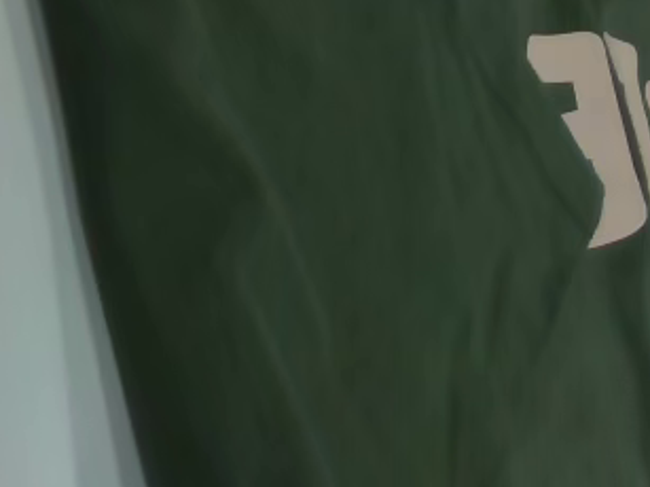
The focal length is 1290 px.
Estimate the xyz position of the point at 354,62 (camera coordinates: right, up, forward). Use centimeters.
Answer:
(0.6, 3.5, 25.6)

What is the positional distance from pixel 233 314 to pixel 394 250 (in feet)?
0.186

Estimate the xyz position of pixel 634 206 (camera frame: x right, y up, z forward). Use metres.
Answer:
(0.081, 0.009, 0.354)

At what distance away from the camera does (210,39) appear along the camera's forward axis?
0.712 ft

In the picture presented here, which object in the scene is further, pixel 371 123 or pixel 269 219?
pixel 371 123

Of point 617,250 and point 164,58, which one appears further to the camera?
point 617,250

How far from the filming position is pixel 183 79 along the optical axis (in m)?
0.207

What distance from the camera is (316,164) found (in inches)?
9.28

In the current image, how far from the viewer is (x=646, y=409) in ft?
1.084

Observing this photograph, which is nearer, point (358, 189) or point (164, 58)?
point (164, 58)

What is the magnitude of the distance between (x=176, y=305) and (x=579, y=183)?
0.158 metres

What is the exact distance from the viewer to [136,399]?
7.53 inches

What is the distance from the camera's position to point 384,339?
9.50 inches

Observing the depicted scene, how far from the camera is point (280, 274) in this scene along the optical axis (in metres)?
0.215

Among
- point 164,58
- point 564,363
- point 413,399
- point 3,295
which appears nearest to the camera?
point 3,295

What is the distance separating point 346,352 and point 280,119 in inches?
1.69

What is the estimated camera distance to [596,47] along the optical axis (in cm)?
35.9

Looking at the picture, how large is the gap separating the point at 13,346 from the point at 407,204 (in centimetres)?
10.6

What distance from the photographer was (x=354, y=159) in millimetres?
247

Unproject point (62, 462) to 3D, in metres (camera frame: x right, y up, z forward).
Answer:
(-0.037, -0.031, 0.177)

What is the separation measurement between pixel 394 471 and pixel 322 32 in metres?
0.083

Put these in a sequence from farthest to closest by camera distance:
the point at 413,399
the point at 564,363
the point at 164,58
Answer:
1. the point at 564,363
2. the point at 413,399
3. the point at 164,58
